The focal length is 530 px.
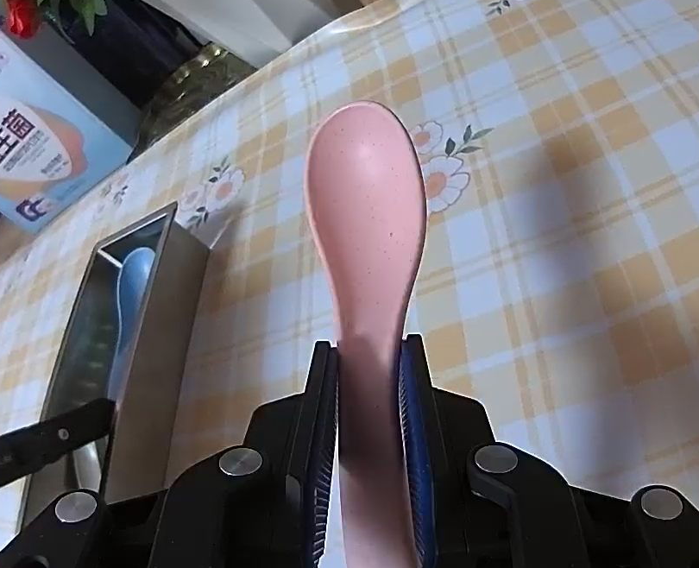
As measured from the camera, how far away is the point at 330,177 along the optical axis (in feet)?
0.495

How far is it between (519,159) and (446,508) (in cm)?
20.5

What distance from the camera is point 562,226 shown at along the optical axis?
8.27 inches

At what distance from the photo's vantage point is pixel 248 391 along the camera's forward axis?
263 millimetres

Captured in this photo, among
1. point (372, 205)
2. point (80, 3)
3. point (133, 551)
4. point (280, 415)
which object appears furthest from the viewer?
point (80, 3)

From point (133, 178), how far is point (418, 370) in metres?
0.468

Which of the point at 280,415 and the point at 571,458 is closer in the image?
the point at 280,415

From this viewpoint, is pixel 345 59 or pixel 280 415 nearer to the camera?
pixel 280 415

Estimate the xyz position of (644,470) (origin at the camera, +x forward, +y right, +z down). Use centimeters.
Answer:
(14.7, 9.4, 6.3)

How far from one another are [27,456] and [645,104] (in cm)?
30.8

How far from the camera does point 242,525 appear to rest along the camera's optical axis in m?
0.073

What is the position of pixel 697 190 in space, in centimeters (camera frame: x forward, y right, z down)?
(17.8, 13.9, -3.4)

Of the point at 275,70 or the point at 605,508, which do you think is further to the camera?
the point at 275,70

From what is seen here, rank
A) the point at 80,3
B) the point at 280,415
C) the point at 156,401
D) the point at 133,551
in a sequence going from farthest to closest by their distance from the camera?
the point at 80,3, the point at 156,401, the point at 280,415, the point at 133,551

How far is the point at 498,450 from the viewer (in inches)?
3.10

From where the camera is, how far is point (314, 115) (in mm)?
363

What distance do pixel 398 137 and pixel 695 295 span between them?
12.1 centimetres

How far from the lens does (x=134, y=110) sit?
62.1 centimetres

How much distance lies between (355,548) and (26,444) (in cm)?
15.0

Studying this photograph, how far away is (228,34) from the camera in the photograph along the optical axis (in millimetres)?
417

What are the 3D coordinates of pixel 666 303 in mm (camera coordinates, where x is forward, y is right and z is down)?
(168, 114, 9)

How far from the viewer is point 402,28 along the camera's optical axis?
34.2cm

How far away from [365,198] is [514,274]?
0.096 m
